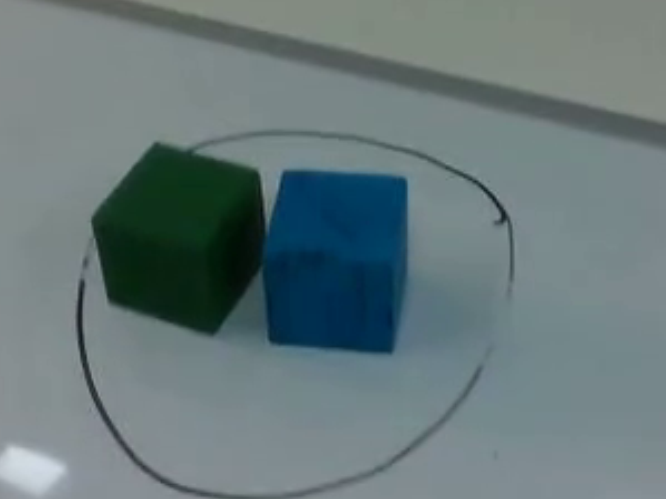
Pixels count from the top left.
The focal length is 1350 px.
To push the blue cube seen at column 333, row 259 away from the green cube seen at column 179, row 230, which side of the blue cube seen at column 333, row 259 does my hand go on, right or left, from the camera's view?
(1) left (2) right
(1)
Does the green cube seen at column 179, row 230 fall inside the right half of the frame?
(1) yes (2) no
(2)
